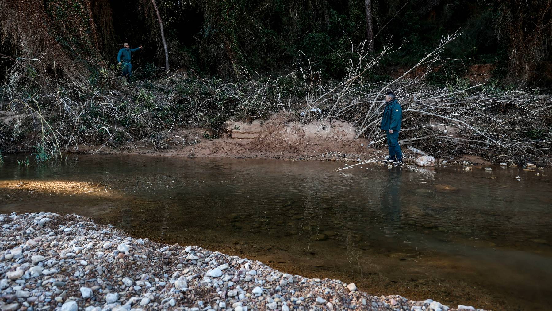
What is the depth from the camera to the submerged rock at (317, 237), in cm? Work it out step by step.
Opposite edges: (310, 237), (327, 237)
Real span across the view ≈ 18.0 cm
Span in the image = 327 - 310 = 17 px
Focal length ≈ 340 px
Depth = focal length * real span / span in the image = 340 * 18.0 / 17 = 360.0 cm
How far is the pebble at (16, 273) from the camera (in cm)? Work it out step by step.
Opposite edges: (6, 277), (23, 271)
Real span across the view ≈ 12.9 cm
Span in the image = sqrt((23 - 6)^2 + (277 - 271)^2) = 18 px
Depth = focal length * real span / span in the image = 340 * 12.9 / 18 = 243.7 cm
